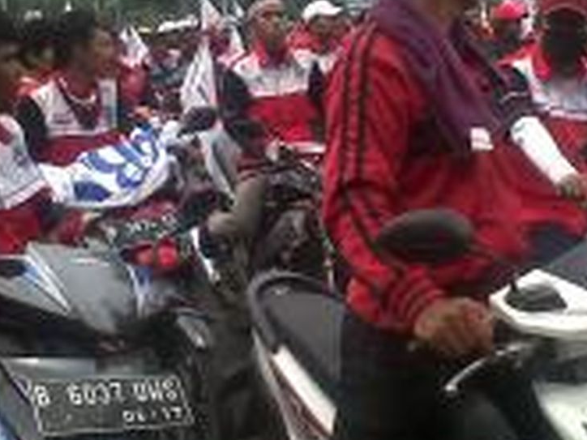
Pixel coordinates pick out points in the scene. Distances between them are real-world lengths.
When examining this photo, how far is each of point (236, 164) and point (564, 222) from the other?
334 centimetres

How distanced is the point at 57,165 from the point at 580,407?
4243mm

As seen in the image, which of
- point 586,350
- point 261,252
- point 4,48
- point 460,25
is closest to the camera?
point 586,350

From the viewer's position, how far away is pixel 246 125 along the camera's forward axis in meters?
8.50

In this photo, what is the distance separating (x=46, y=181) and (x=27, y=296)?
1301 millimetres

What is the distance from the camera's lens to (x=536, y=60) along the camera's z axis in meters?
6.74

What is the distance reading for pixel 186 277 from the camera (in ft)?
18.5

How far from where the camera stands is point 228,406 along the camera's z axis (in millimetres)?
5218

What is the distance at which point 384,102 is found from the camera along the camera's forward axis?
3233mm

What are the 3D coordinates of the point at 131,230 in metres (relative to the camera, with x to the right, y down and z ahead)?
(-0.57, 0.04, 5.98)

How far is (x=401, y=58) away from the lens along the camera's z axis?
3283 millimetres

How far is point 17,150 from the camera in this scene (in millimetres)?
5045

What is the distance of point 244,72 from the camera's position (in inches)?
380

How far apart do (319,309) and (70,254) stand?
0.65 m

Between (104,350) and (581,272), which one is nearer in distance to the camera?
(581,272)

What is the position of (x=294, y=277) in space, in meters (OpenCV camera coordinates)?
(0.00, 0.16, 4.68)

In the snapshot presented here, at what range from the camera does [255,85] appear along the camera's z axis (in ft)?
31.6

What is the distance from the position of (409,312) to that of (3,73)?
2068mm

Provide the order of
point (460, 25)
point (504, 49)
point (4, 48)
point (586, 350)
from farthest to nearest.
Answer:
point (504, 49)
point (4, 48)
point (460, 25)
point (586, 350)

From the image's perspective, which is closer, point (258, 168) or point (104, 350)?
point (104, 350)

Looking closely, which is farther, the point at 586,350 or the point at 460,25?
the point at 460,25

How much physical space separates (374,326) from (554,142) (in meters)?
2.39

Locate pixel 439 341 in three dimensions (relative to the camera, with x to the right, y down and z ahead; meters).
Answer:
(0.26, 0.22, 2.99)
